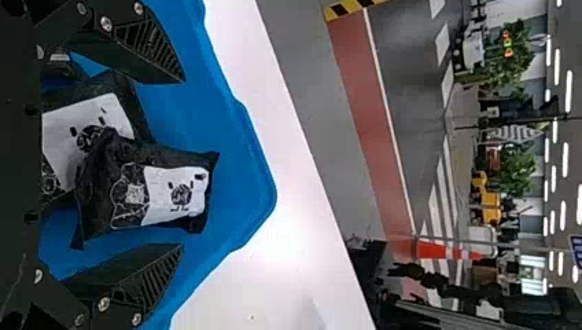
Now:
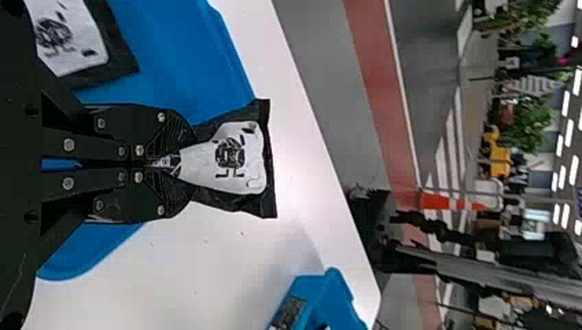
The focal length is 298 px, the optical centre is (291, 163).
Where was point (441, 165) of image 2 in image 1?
[434, 213]
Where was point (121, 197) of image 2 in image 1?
moved
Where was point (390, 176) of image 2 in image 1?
[386, 225]
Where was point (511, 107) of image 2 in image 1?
[496, 154]
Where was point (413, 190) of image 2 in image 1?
[409, 238]
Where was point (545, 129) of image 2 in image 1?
[531, 175]
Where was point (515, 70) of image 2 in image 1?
[496, 119]
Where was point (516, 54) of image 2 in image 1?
[496, 104]
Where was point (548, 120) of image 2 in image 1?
[532, 166]
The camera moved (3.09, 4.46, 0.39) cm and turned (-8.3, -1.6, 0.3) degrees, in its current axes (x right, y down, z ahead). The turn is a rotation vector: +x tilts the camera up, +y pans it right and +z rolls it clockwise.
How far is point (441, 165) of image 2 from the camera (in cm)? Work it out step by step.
In image 1: (434, 213)
Lens distortion: small
Without the rotation = (434, 213) rotated by (8.3, 1.6, -0.3) degrees = (443, 169)
Shift in y = 169 - 165 = 4 px, too small to triangulate
Depth: about 493.6 cm
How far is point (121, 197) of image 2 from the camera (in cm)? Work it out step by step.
In image 1: it moved, so can't triangulate
Depth: about 14.3 cm
